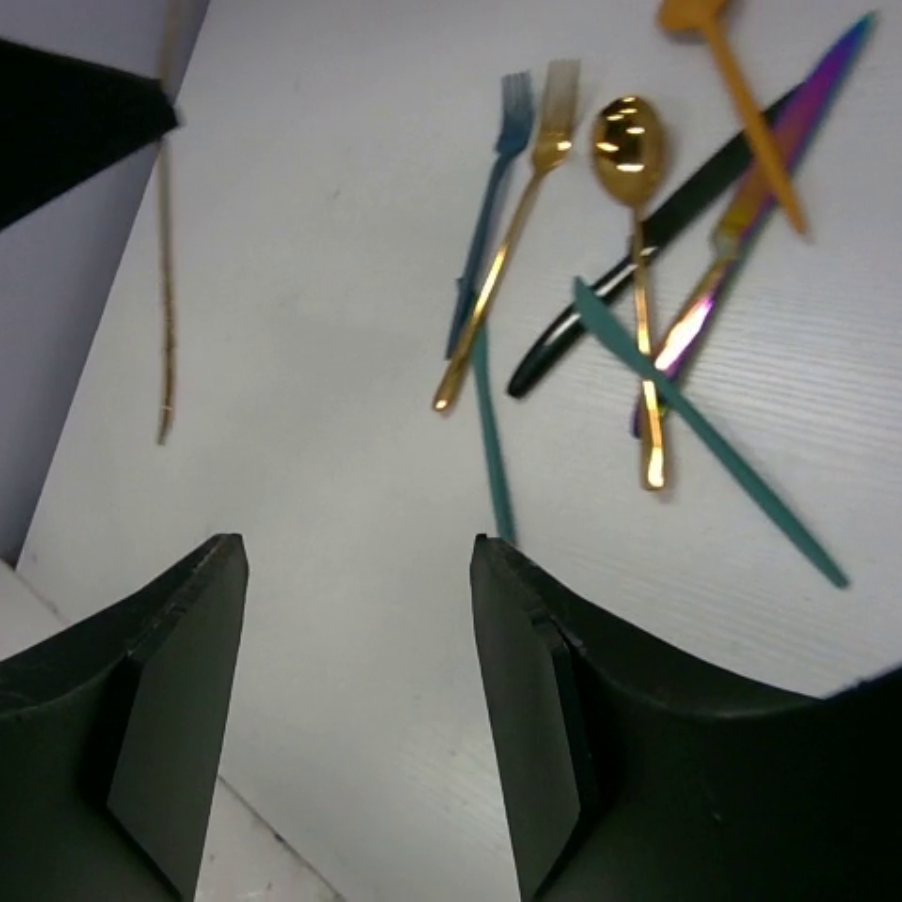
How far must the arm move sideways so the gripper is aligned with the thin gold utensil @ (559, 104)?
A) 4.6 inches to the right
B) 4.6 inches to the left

A

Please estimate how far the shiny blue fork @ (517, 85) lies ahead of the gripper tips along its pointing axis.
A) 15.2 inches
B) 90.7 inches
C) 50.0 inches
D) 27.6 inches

A

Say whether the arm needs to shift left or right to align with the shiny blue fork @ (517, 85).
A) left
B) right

B

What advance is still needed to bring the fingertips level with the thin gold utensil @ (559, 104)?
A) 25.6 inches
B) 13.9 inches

B

